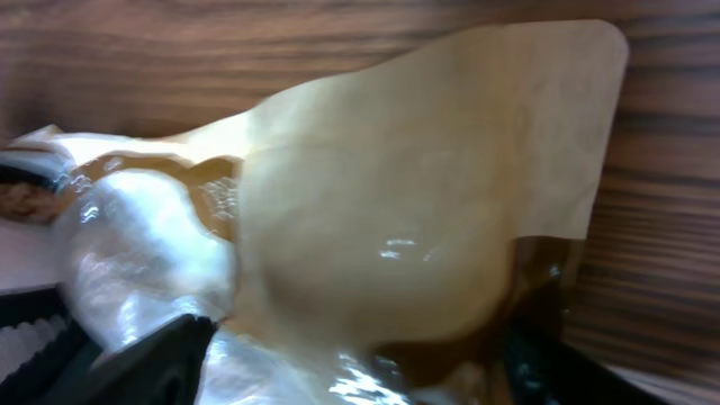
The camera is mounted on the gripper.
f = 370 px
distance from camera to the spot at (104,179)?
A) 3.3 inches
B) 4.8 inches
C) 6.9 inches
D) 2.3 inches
B) 4.8 inches
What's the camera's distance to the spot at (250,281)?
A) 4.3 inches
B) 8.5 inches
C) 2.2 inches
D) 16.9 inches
A) 4.3 inches
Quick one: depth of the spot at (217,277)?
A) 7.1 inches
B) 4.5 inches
B) 4.5 inches
